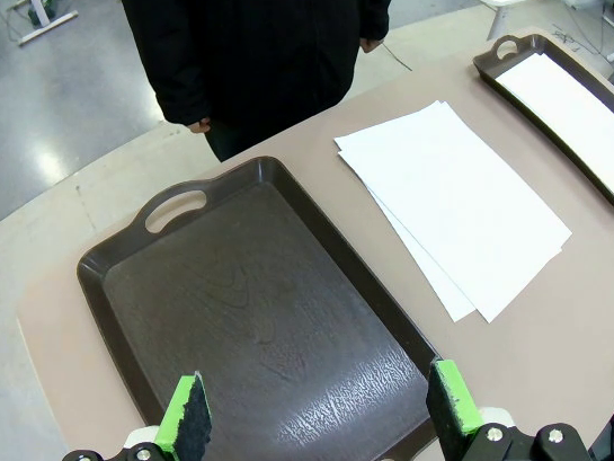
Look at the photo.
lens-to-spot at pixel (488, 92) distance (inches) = 25.3
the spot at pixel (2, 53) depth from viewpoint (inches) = 81.5
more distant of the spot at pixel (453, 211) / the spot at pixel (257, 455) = spot at pixel (453, 211)
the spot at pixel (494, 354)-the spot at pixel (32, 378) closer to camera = spot at pixel (494, 354)
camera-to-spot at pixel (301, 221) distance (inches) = 19.6
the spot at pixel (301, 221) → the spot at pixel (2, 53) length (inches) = 113.8
